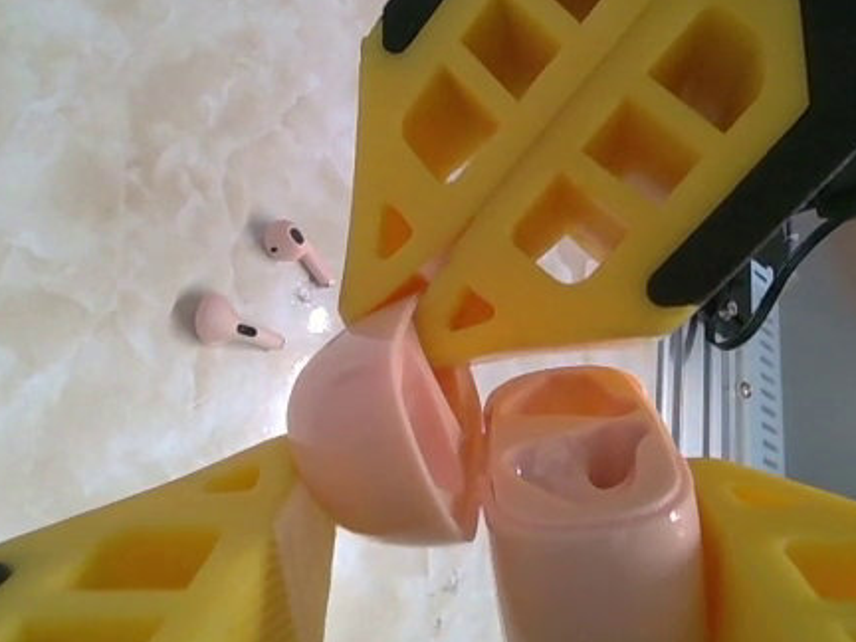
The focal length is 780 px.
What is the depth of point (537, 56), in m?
0.091
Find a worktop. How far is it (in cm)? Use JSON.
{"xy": [76, 121], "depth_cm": 24.6}
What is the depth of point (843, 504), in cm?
7.6
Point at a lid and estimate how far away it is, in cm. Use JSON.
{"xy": [377, 427], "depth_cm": 7.4}
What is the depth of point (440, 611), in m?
0.287
